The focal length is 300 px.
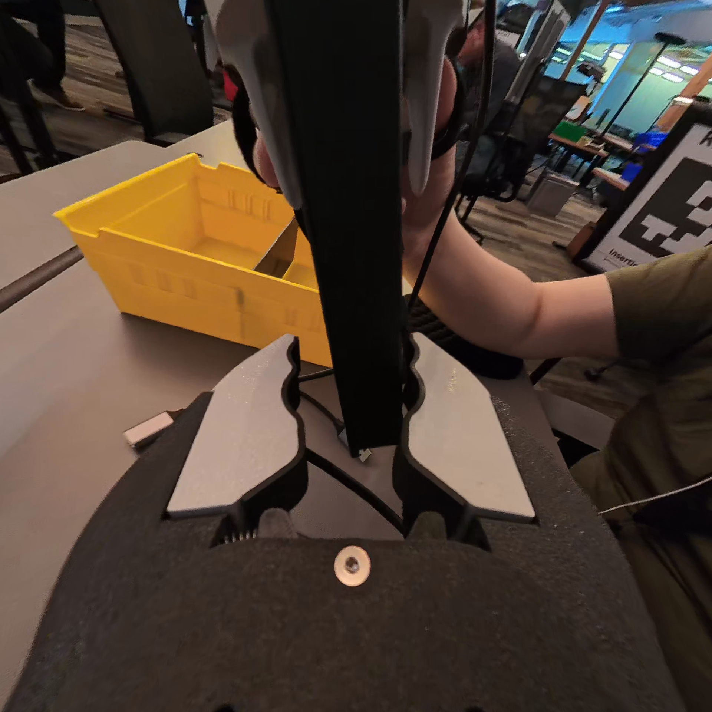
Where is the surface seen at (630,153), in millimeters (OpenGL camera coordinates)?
(3683, 2722, -4012)

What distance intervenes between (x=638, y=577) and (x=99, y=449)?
0.505m

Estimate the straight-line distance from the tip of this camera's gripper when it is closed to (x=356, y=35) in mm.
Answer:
103

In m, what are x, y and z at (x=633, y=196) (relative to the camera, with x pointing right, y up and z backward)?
(0.568, 0.327, -0.612)

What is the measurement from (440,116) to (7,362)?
36.1cm

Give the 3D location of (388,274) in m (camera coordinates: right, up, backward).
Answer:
(0.009, 0.022, -0.080)

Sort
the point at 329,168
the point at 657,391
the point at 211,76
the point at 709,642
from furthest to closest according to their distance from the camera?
the point at 211,76
the point at 657,391
the point at 709,642
the point at 329,168

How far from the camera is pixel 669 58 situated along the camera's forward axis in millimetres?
4381

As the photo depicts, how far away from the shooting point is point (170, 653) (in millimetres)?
40

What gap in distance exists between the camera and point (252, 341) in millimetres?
312

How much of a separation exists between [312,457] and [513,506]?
16.2cm

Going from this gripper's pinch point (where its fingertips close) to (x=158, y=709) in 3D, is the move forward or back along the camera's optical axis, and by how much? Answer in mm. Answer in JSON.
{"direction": "back", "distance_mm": 108}

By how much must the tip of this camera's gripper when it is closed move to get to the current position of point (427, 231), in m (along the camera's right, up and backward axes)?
(0.051, 0.079, -0.065)

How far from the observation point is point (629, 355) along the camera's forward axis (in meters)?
0.355

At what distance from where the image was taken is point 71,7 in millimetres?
1481

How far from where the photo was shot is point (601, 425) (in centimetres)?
54.4

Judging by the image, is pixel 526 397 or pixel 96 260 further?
pixel 526 397

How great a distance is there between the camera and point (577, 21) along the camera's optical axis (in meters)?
4.645

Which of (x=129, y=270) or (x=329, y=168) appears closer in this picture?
(x=329, y=168)

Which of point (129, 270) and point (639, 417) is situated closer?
point (129, 270)

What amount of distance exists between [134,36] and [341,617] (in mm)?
1451

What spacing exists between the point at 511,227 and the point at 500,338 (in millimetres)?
3394

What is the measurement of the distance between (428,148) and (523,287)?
29.9cm

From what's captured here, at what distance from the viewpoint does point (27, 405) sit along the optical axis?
0.753 feet

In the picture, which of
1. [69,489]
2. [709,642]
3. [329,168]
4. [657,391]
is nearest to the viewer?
[329,168]

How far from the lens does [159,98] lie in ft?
3.209

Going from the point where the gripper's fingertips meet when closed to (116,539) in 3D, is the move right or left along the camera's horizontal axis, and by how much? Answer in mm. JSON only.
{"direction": "left", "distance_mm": 44}
